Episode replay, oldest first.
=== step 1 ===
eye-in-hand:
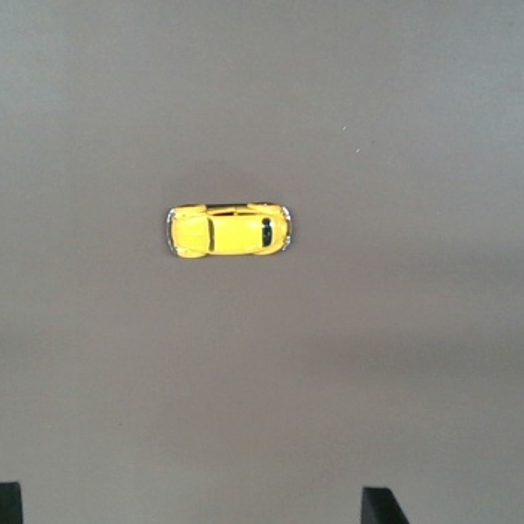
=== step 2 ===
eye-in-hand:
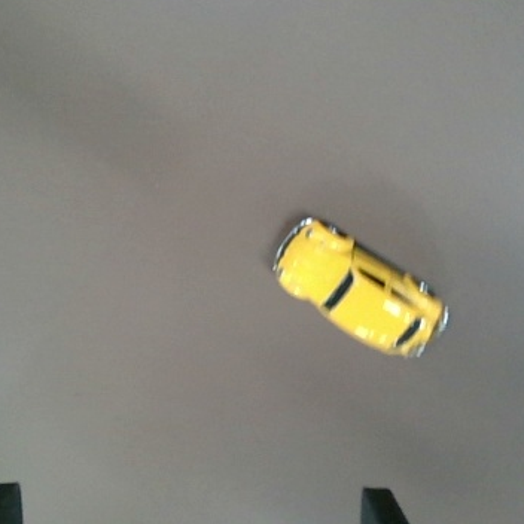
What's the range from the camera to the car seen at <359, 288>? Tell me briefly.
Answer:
About 33.7 cm from the camera.
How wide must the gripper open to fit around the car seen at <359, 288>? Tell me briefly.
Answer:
4.7 cm, roughly.
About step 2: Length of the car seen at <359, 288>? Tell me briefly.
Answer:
Looks like 11.0 cm.
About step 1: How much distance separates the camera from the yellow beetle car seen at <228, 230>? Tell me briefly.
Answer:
51.0 cm or so.
